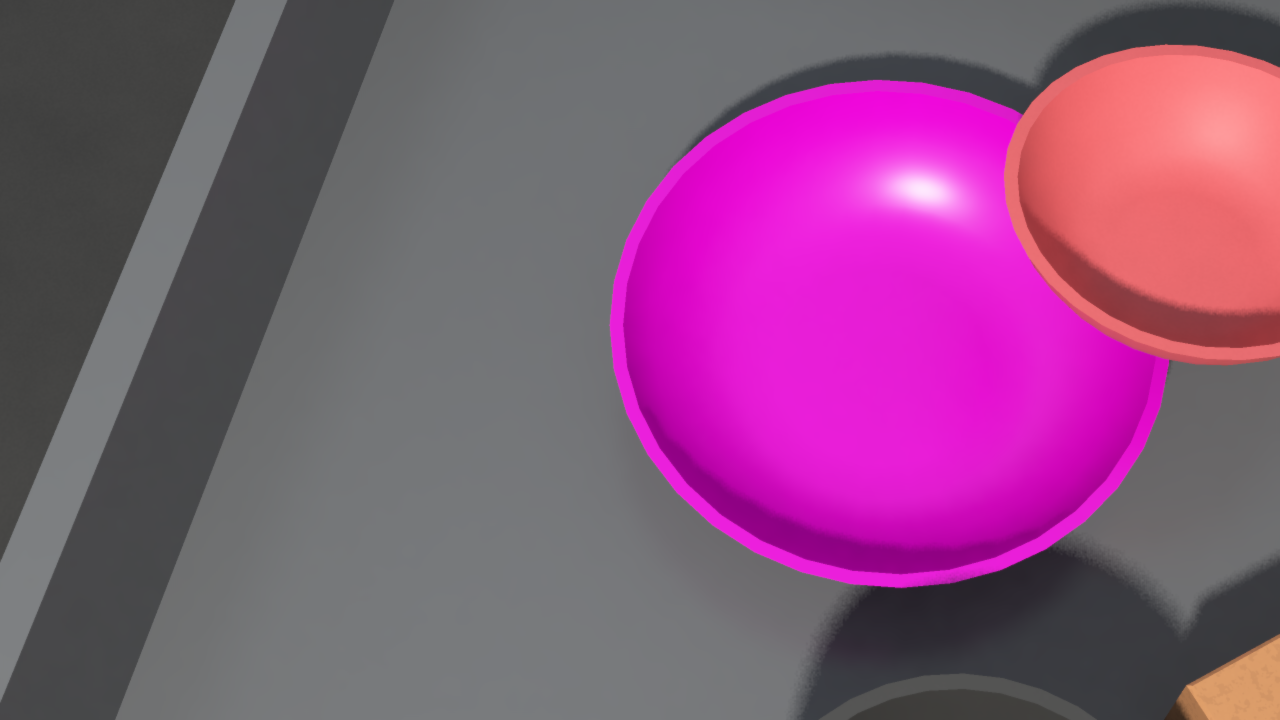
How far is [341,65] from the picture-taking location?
0.580 metres

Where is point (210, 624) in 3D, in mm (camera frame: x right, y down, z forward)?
(-97, 60, 545)

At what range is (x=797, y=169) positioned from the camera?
0.572 meters

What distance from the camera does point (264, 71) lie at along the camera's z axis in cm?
52.4

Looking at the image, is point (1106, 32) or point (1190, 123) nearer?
point (1190, 123)

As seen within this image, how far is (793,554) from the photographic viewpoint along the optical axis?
519 millimetres

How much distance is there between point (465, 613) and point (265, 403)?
71mm

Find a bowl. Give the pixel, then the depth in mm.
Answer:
(1158,200), 547 mm

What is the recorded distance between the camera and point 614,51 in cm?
60.3

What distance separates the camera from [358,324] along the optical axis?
1.884ft

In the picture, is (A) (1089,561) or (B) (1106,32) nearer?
(A) (1089,561)

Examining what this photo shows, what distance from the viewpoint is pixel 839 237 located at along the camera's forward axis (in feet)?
1.889

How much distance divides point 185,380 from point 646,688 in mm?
122

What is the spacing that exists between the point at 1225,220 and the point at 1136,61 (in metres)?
0.041

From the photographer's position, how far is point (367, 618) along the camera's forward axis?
545 millimetres

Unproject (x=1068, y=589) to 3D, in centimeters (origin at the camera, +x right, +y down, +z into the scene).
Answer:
(9.7, 5.2, 54.4)

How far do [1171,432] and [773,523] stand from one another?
9.8 cm
